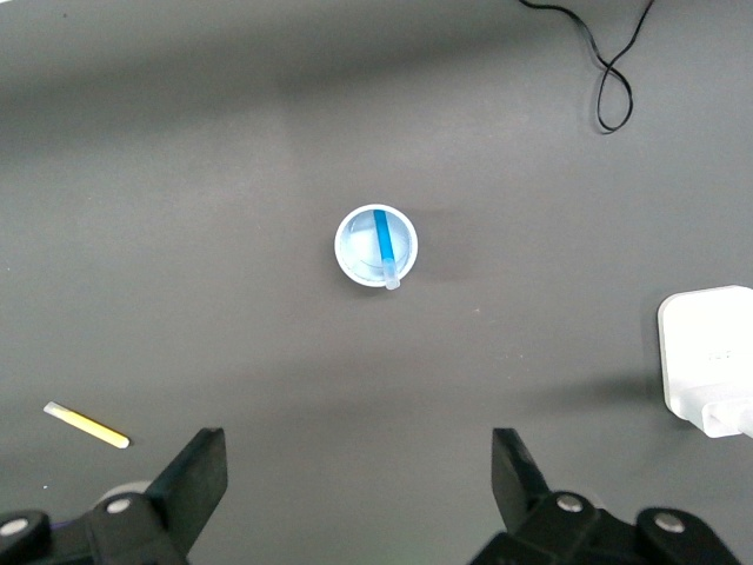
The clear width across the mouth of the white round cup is 3.2 inches.
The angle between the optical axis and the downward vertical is 11 degrees.
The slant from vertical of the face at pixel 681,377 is 86 degrees.
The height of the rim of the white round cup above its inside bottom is 3.4 inches.
